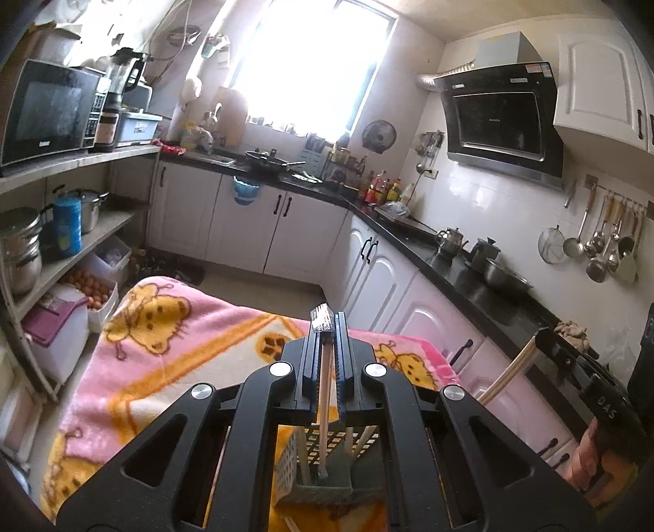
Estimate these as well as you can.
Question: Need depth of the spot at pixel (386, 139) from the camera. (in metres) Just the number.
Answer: 1.94

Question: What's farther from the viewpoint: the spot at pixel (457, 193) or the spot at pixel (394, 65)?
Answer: spot at pixel (394, 65)

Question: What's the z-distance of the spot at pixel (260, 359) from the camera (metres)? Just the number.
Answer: 0.43

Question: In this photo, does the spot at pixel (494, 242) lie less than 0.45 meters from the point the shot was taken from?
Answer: No

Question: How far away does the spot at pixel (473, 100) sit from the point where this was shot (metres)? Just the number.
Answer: 1.03

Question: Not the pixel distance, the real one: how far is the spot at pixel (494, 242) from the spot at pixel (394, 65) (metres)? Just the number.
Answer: 1.78

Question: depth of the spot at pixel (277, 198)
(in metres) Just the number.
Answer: 1.47

